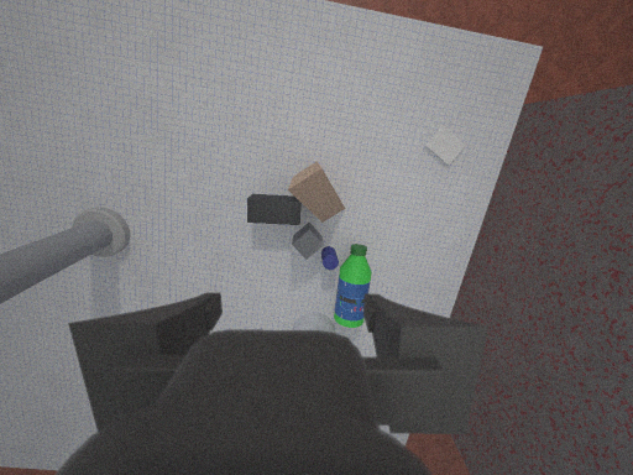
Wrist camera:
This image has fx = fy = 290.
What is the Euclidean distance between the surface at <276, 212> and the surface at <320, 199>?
0.087 m
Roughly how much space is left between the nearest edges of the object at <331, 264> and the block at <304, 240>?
0.020 m
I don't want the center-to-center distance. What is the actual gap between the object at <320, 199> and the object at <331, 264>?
0.048 m
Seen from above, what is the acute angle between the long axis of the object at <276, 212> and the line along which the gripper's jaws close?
3°
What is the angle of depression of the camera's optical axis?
72°
